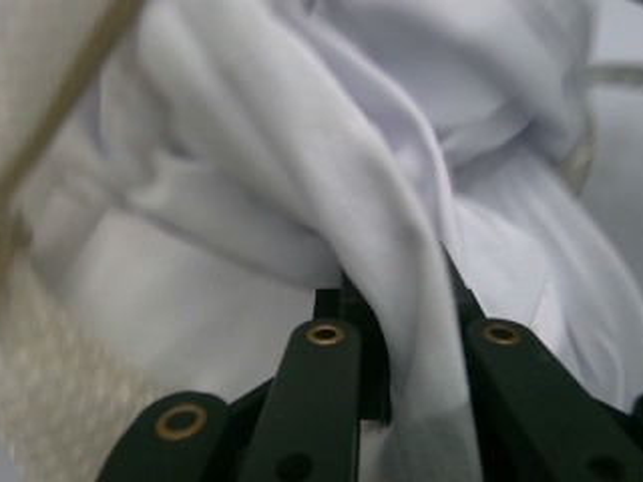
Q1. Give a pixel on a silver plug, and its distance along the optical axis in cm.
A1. Not in frame

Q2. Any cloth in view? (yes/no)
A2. Yes

